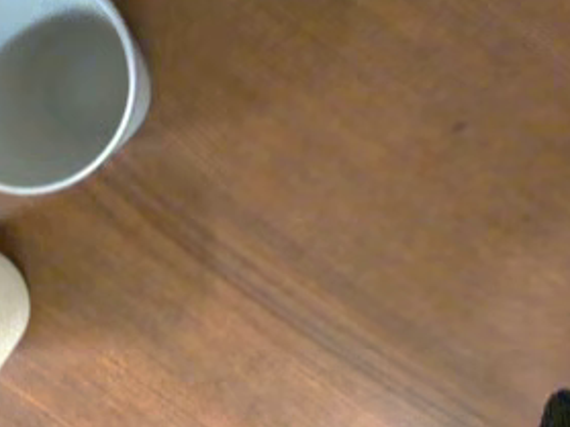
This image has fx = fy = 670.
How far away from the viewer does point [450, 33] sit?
Depth: 0.300 m.
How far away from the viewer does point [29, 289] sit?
Depth: 0.314 m.
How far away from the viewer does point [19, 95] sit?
Depth: 0.291 m.
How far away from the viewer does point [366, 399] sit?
Depth: 0.322 m.
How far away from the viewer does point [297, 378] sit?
Depth: 0.321 m.
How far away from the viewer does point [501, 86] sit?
Depth: 0.304 m.
